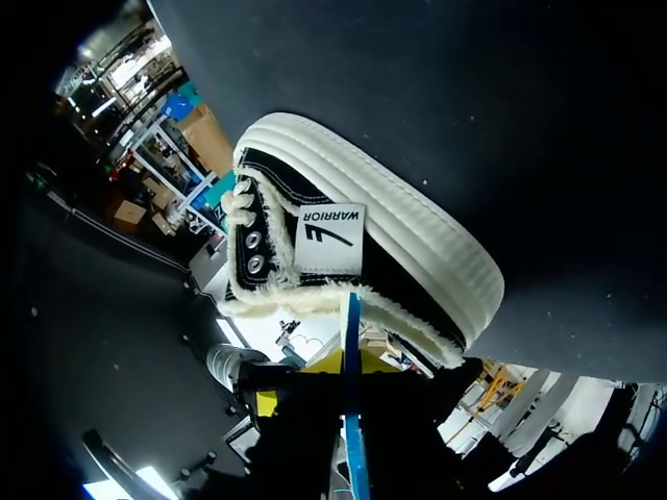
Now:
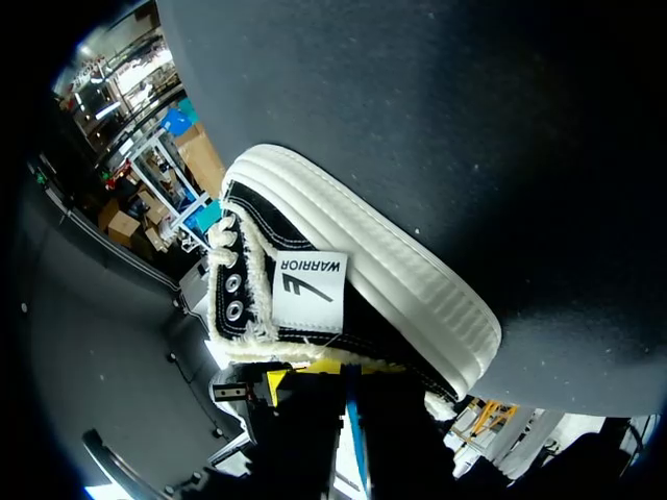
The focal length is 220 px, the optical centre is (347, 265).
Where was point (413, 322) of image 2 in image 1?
[425, 267]
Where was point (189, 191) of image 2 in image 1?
[194, 173]
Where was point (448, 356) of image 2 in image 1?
[457, 301]
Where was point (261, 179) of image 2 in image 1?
[276, 144]
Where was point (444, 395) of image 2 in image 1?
[453, 339]
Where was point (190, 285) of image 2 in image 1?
[200, 266]
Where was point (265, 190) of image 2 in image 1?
[281, 153]
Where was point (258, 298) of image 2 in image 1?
[280, 249]
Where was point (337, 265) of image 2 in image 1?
[356, 214]
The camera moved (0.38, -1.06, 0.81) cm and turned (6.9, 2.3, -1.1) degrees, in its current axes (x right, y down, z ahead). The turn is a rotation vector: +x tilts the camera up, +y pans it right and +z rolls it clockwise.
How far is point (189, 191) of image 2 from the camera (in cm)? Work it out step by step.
In image 1: (194, 173)
Lens distortion: too large to triangulate
Estimated depth ≈ 192.3 cm
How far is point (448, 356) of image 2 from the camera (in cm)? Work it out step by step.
In image 1: (457, 301)
Lens distortion: too large to triangulate
Estimated depth ≈ 8.0 cm
